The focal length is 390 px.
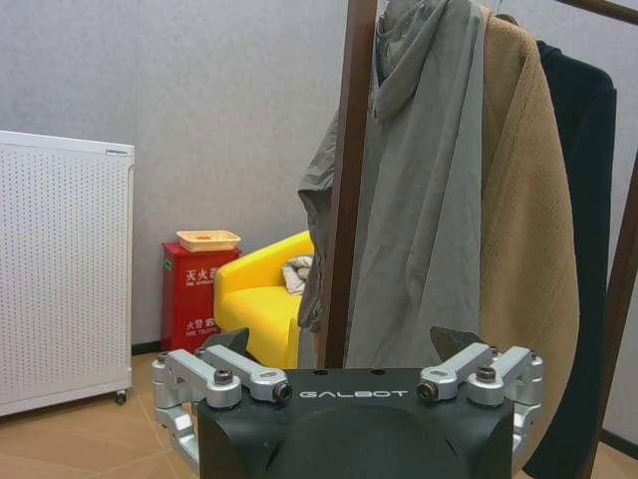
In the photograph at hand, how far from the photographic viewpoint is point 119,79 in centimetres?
166.4

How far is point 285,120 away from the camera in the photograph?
7.134 ft

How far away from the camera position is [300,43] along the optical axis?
2135 millimetres

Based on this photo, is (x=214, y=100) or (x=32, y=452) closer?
(x=32, y=452)

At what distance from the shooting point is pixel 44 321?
123.0 cm

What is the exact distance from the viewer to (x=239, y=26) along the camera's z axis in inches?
75.65

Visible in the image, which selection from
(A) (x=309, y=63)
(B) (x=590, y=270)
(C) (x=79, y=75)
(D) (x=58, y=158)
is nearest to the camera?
(B) (x=590, y=270)

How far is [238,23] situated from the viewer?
1916 mm

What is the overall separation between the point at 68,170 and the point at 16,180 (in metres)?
0.131

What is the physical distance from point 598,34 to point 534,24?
0.240 meters

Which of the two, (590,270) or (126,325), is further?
(126,325)

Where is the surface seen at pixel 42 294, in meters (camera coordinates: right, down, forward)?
(-0.862, 0.155, 1.207)

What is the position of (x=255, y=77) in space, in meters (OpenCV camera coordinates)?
(-0.336, -0.865, 2.025)

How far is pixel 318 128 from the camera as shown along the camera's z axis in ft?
7.669

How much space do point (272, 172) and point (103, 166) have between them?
105.7 centimetres

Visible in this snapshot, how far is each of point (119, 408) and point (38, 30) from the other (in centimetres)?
144.2

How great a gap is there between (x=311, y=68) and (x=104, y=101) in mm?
1100

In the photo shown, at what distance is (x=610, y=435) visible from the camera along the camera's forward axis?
1577mm

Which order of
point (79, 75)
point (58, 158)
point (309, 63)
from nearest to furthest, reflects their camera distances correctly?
point (58, 158) < point (79, 75) < point (309, 63)

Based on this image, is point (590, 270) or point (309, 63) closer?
point (590, 270)

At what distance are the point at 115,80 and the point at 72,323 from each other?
1.029 meters

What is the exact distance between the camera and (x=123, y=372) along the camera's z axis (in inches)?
55.47

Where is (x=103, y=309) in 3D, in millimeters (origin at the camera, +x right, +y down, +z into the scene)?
(-737, 220, 1325)
